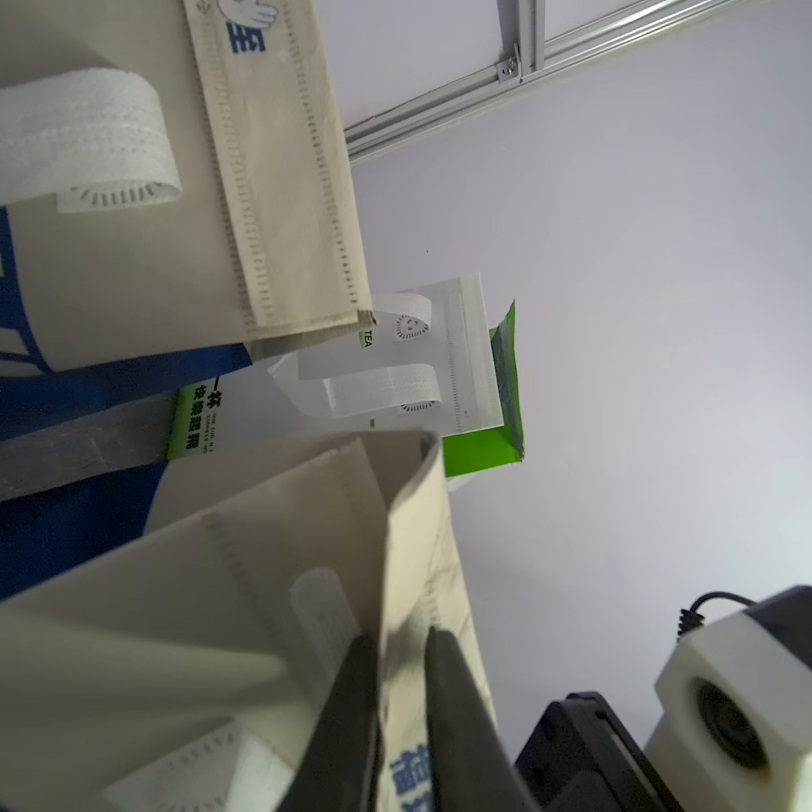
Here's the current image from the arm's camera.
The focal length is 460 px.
Give the two-axis move, ignoring depth, that centers the gripper on the bag at pixel (151, 187). Use m. Answer: 0.063 metres left, 0.081 metres up
find the forward offset of the bag at pixel (151, 187) from the fingertips along the gripper's axis
Use m. Answer: 0.068 metres
